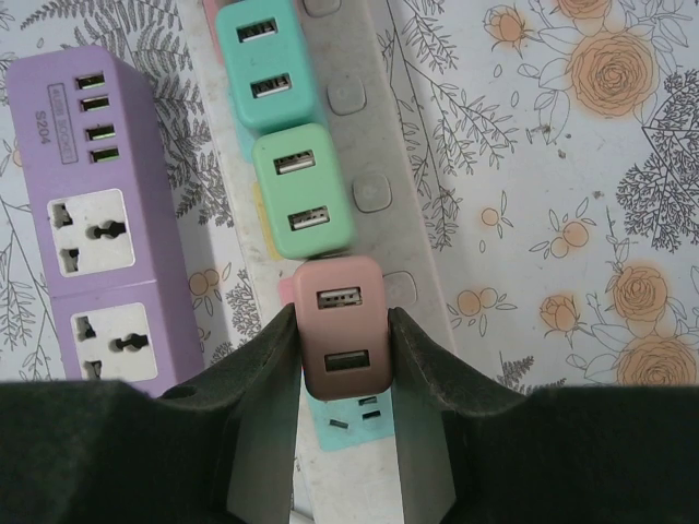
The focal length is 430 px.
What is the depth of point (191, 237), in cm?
21.2
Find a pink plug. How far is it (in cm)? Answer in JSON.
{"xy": [341, 344], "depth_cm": 12.8}
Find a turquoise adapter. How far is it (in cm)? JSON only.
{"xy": [268, 60], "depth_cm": 13.2}
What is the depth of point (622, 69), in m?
0.203
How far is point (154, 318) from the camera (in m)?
0.183
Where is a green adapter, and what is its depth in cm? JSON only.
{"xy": [304, 191], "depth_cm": 13.2}
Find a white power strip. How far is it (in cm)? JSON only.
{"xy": [360, 143], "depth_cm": 17.7}
